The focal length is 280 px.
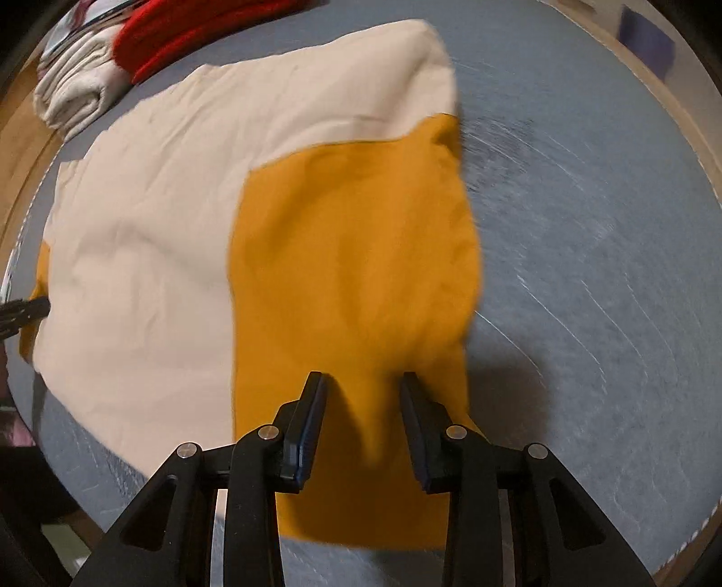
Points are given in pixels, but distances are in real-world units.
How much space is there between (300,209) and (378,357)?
0.090 meters

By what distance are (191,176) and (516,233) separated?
0.870 feet

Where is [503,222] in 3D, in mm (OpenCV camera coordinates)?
(92, -55, 160)

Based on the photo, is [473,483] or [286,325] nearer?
[473,483]

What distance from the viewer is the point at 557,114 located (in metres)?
0.182

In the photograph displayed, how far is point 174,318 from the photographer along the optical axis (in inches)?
6.15

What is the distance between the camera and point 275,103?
203 millimetres

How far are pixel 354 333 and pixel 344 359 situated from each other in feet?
0.042

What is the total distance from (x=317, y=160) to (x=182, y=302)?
12.6cm

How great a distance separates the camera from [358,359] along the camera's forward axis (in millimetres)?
122

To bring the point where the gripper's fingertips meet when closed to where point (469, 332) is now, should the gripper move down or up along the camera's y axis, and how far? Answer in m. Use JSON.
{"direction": "up", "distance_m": 0.022}

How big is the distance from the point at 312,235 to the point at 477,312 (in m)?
0.100

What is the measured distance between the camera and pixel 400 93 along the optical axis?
17.3 cm

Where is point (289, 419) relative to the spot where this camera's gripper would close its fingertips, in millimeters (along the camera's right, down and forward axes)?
(-25, 1, -44)

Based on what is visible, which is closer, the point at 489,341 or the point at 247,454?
the point at 247,454

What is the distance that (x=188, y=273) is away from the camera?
0.164 m

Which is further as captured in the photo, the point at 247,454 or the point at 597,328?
the point at 597,328

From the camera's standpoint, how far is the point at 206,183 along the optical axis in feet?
0.617

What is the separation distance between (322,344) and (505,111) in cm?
25.6

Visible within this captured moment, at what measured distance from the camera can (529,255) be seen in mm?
153

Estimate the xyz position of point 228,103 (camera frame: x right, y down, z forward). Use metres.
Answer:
(-0.152, -0.229, 0.225)

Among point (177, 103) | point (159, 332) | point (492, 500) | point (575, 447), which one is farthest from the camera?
point (177, 103)

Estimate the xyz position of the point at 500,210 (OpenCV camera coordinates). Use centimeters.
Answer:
(9.2, -6.4, 16.3)

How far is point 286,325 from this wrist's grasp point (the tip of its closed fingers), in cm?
4.6

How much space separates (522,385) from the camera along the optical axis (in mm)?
136

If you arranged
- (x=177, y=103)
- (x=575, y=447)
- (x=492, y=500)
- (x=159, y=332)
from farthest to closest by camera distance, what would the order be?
(x=177, y=103)
(x=159, y=332)
(x=575, y=447)
(x=492, y=500)

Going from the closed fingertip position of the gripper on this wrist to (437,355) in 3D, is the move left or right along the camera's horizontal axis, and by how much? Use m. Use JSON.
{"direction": "right", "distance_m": 0.034}
